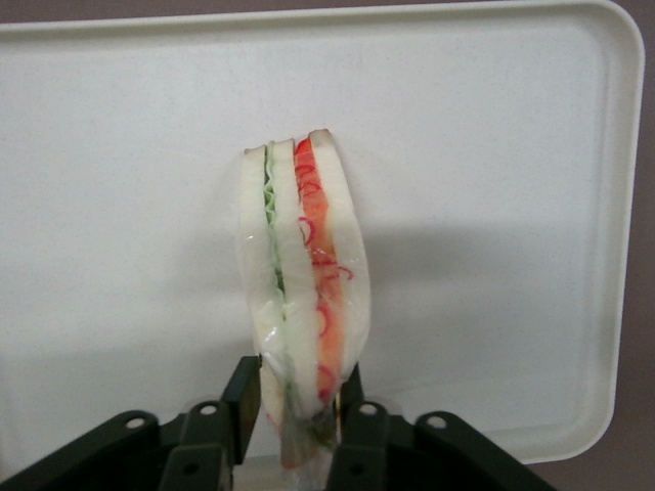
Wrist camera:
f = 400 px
How far ahead, along the approach direction, is the tray at pixel (x=491, y=154) from the gripper fingers, in millimeters? Roughly is fine.
Answer:
72mm
how much do we shift the wrist sideways to center the fingers on the tray at pixel (x=491, y=154)
(Unit: millimeters) Roughly is fine.
Answer:
102mm right
side-to-side offset of the sandwich at pixel (x=303, y=297) from fingertips
(Unit: millimeters) Roughly is fine.
Answer:
2mm right
How far does the camera sit from the sandwich at pixel (x=303, y=297), in millimeters? Roughly is fine.
Answer:
145mm
